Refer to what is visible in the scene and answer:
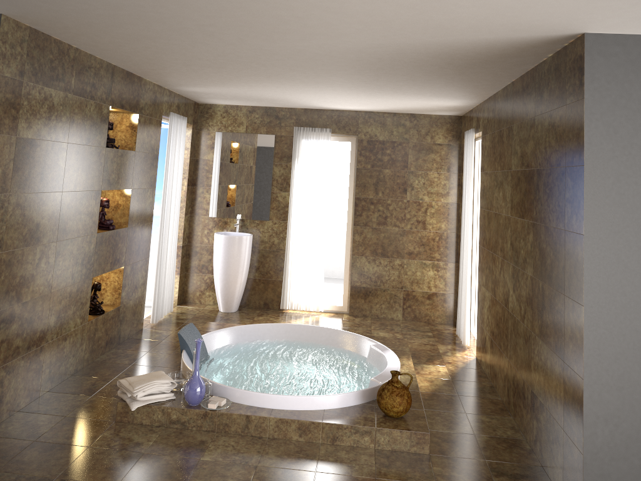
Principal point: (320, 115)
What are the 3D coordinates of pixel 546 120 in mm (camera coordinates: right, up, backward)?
(1452, -29, -3482)

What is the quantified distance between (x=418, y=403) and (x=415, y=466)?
2.03 ft

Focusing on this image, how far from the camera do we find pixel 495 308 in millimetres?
4562

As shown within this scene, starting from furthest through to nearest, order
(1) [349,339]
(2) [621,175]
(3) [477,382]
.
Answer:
(1) [349,339] → (3) [477,382] → (2) [621,175]

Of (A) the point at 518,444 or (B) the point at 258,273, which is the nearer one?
(A) the point at 518,444

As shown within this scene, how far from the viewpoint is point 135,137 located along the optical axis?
17.0 feet

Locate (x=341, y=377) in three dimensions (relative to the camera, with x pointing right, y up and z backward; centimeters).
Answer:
(17, -208, -430)

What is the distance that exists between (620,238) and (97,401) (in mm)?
3523

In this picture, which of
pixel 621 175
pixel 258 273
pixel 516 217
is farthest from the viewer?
pixel 258 273

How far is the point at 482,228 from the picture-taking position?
17.1 ft

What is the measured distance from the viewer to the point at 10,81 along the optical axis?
333cm

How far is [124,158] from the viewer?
494 cm

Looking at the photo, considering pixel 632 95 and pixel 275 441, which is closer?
pixel 632 95

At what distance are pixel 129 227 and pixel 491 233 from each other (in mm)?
3344

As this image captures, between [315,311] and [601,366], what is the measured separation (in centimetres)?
422

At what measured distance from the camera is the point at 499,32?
3.00 metres

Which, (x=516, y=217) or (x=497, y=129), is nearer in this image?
(x=516, y=217)

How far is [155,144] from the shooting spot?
18.5ft

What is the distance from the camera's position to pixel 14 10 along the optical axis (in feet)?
10.3

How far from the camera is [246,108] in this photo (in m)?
6.94

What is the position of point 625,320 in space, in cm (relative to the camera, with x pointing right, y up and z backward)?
(154, -103, -273)

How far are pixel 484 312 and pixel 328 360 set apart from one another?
4.89 feet

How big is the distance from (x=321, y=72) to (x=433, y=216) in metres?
2.99
